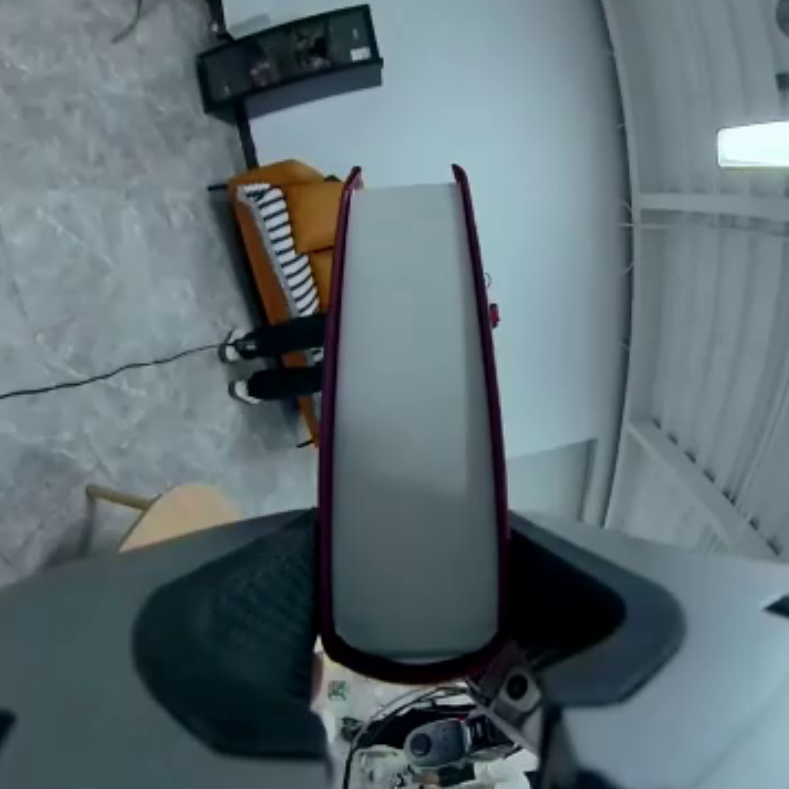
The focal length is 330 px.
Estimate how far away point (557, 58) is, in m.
1.675
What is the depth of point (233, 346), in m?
1.480
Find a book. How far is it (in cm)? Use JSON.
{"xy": [413, 437], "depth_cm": 8.7}
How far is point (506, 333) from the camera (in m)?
2.535
